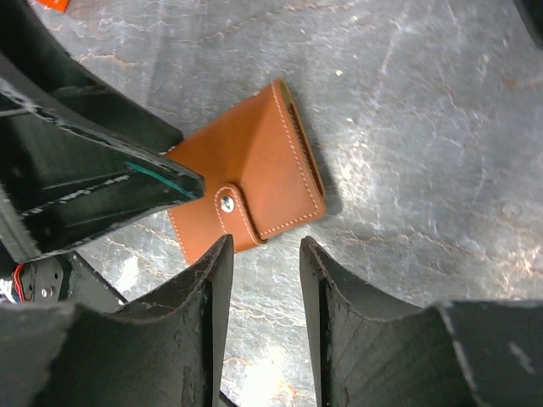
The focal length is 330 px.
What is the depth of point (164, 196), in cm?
16.6
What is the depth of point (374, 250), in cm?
17.0
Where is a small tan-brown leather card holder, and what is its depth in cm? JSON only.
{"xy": [253, 158], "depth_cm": 18.5}
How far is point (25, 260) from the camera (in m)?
0.140
